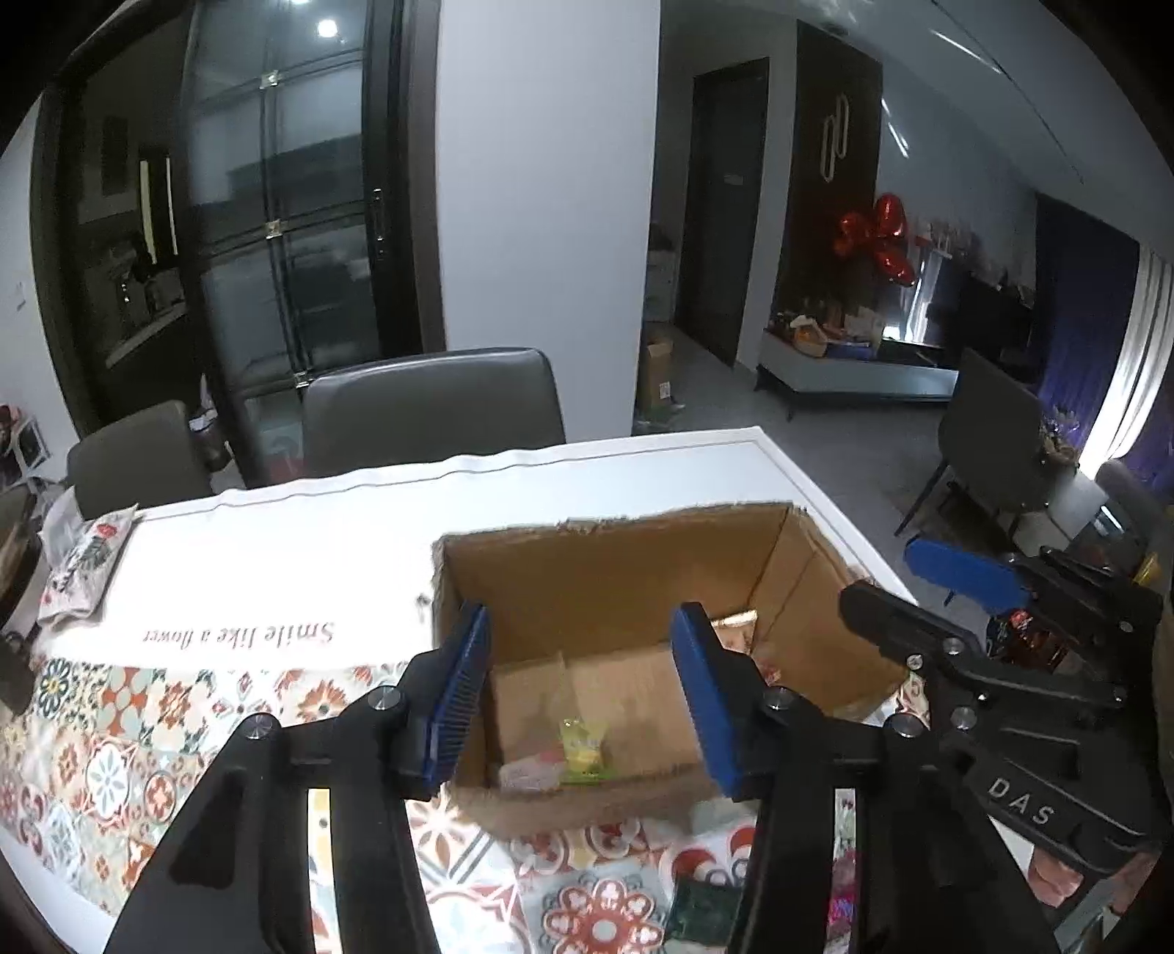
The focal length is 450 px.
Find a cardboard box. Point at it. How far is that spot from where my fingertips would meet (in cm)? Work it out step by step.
Where the fingertips would meet: at (580, 616), depth ≈ 13.1 cm
Cardboard box: at (654, 385), depth ≈ 148.4 cm
Ahead = object depth - fingertip depth = 148.4 - 13.1 = 135.3 cm
Right of the fingertips ≈ 24.6 cm
Down from the fingertips ≈ -42.0 cm
Straight-line distance = √(ahead² + right² + down²) = √(135.3² + 24.6² + (-42.0)²) = 143.8 cm
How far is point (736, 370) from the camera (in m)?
2.689
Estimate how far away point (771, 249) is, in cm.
206.1
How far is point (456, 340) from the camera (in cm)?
120.4
